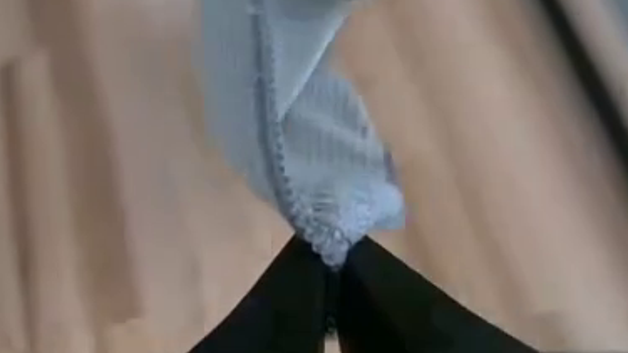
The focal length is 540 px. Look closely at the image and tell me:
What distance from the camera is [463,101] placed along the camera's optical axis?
0.376 m

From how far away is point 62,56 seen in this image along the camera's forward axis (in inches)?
16.33

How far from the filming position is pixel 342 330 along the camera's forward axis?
0.091 meters

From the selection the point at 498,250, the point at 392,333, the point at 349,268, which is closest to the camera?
the point at 392,333

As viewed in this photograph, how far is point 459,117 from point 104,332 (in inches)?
10.95

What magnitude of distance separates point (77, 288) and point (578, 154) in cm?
34.5

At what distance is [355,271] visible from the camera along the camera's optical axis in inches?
3.33

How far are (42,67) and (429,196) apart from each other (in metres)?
0.311

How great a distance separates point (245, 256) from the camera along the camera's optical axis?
1.188 feet

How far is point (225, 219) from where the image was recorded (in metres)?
0.370

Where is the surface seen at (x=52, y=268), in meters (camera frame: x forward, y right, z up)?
(0.370, -0.183, -0.065)

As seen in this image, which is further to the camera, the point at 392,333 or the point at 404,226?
the point at 404,226

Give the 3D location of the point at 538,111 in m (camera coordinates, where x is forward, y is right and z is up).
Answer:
(0.369, 0.148, 0.044)

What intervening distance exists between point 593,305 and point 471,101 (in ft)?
0.482

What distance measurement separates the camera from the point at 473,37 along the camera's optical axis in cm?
38.6

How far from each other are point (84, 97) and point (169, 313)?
0.177 meters

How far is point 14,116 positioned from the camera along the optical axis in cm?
40.4

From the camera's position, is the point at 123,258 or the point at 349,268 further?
the point at 123,258

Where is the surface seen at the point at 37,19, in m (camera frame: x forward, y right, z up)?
(0.426, -0.226, 0.129)

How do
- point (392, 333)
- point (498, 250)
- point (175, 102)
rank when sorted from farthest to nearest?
point (175, 102), point (498, 250), point (392, 333)

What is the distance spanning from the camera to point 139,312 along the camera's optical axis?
0.358 m

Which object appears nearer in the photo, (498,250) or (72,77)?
(498,250)

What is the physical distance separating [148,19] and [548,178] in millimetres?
312
